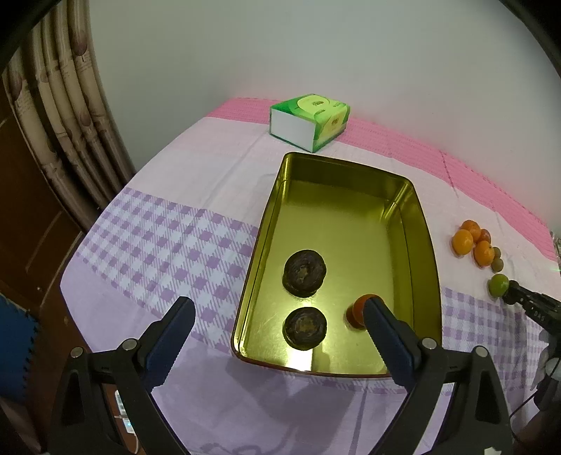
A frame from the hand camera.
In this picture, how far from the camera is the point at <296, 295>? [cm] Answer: 20.2
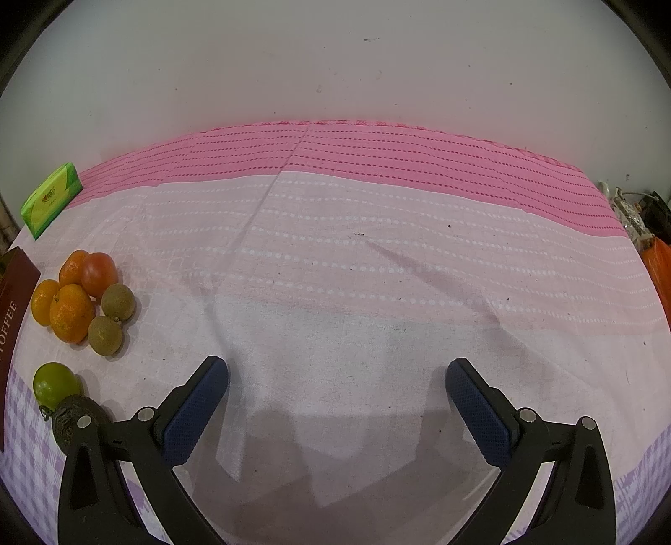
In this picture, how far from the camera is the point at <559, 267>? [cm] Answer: 15.6
